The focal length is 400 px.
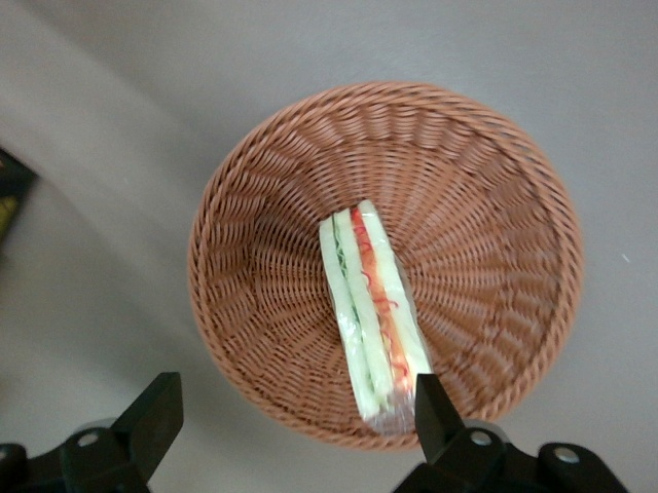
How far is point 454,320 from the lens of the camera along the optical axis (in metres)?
0.35

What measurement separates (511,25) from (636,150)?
0.14 metres

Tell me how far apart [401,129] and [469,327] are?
0.18 metres

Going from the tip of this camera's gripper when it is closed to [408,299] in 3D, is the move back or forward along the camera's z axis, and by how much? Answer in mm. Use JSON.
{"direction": "forward", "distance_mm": 110}

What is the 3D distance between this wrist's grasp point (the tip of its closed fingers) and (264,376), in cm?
19.7

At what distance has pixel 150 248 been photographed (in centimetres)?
35.9

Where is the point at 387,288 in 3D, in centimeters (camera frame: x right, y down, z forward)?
(3.8, 2.5, 27.3)

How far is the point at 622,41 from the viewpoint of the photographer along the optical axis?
0.29 m

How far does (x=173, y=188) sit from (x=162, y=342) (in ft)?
0.50

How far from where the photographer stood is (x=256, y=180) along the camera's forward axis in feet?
1.00

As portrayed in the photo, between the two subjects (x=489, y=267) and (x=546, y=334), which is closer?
(x=546, y=334)

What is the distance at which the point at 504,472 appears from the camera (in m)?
0.10

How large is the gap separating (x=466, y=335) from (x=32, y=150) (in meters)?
0.41

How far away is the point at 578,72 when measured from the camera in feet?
0.98

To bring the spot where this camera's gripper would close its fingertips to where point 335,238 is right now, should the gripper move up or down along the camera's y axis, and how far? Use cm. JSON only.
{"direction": "up", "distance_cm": 6.2}

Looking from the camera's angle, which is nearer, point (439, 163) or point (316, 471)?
point (439, 163)

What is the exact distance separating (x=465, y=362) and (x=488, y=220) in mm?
126

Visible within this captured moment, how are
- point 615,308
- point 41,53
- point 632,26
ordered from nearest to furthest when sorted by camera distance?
point 632,26, point 41,53, point 615,308

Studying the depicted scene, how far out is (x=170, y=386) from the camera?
0.451ft

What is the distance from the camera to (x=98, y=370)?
1.307 feet

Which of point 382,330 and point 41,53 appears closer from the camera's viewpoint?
point 382,330

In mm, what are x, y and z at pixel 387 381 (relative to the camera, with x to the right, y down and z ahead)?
(34, 80, 246)

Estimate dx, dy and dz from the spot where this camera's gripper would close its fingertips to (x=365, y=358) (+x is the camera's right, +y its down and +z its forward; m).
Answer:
(0.034, 0.017, 0.096)

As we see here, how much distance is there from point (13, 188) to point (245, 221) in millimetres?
196

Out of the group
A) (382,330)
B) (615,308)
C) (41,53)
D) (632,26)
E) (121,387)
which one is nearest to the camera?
(382,330)

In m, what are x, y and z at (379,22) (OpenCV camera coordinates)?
(0.036, -0.173, 0.298)

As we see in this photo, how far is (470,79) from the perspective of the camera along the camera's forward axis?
12.02 inches
